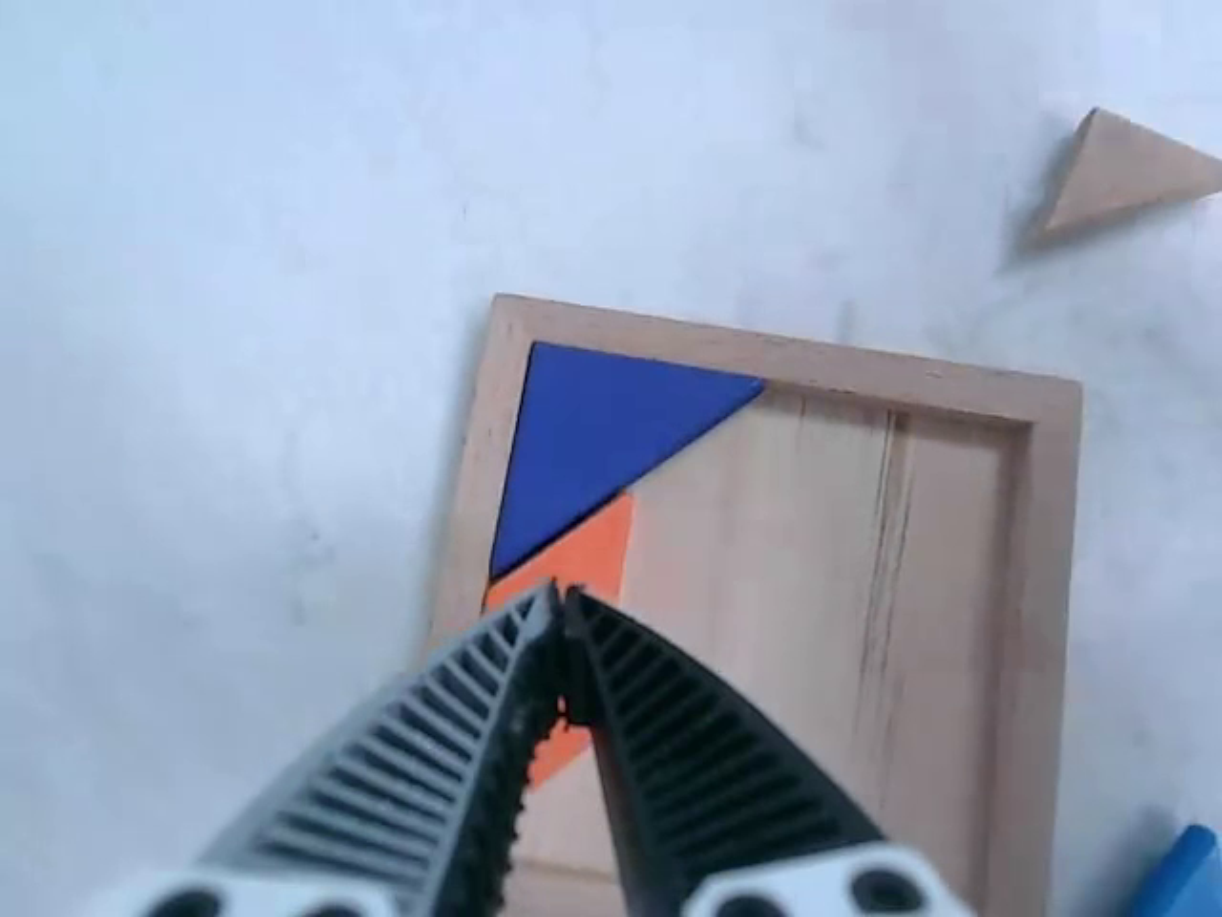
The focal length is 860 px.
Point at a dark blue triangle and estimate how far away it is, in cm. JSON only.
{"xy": [604, 419], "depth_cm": 18.3}
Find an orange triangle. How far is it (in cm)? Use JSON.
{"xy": [587, 554], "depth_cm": 17.8}
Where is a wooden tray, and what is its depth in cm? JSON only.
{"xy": [854, 549], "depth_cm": 17.6}
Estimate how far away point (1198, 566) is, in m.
0.171
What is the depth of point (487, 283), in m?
0.191
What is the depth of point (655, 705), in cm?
10.3
